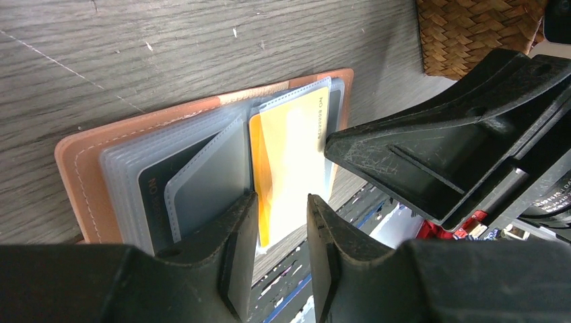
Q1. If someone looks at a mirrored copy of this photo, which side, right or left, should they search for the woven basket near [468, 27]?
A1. Left

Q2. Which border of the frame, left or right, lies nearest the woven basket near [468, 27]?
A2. Right

